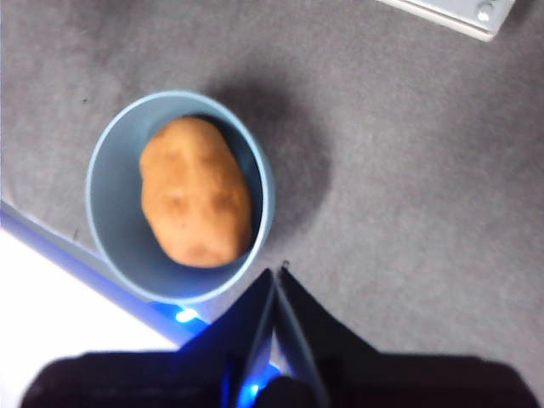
1. Please tell me the depth of the spot at pixel column 150, row 208 as seen from the camera. Answer in m. Use a full sentence.
In camera coordinates, the spot at pixel column 150, row 208 has a depth of 0.226m.
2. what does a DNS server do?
It translates domain names into IP addresses.
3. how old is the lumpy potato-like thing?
Can't tell its age from a photo.
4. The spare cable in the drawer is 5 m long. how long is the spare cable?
5 m
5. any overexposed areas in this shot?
Yes, the lower left corner is blown out to white.
6. what is distance of the spot at pixel column 338, row 15 to the camera
Answer in m. Use a full sentence.
The spot at pixel column 338, row 15 has a depth from the camera of 0.240m.
7. Is the spot at pixel column 240, row 263 nearer the camera than the spot at pixel column 243, row 333, or is it the reverse? Use a full sentence.
Of the spot at pixel column 240, row 263 and the spot at pixel column 243, row 333, the one in front from the camera's view is the spot at pixel column 243, row 333.
8. Along the camera's viewing axis, how much farther is the spot at pixel column 70, row 318 than the bowl at pixel column 115, row 205, in m? Use a full sentence.
Compared with the bowl at pixel column 115, row 205, the spot at pixel column 70, row 318 is farther from the lens by 0.084m.
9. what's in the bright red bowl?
The bowl is blue, not red; it holds a lumpy orange-brown item.
